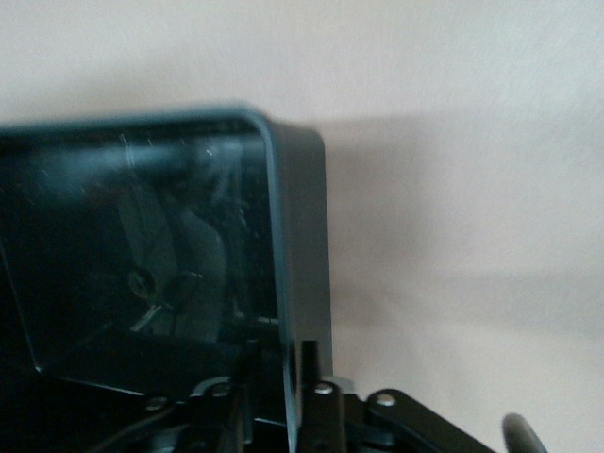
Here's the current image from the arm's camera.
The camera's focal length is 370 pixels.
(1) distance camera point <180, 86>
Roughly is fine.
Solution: In camera coordinates, point <180, 86> has a depth of 240 mm.
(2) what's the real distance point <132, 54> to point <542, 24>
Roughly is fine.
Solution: Going straight from point <132, 54> to point <542, 24> covers 242 mm.
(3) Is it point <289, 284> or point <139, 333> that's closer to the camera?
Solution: Depth-wise, of point <289, 284> and point <139, 333>, the nearer is point <289, 284>.
